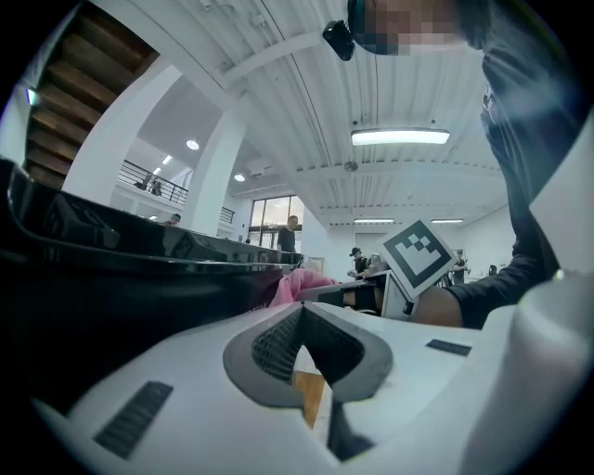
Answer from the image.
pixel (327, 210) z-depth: 4.25 m.
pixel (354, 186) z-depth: 2.94 m.
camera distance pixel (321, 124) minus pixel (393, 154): -0.28 m.
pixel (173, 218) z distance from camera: 2.42 m.
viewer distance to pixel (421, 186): 2.46 m.
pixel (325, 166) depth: 2.40 m.
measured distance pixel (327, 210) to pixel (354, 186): 1.41 m.
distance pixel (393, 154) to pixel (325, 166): 1.18 m.
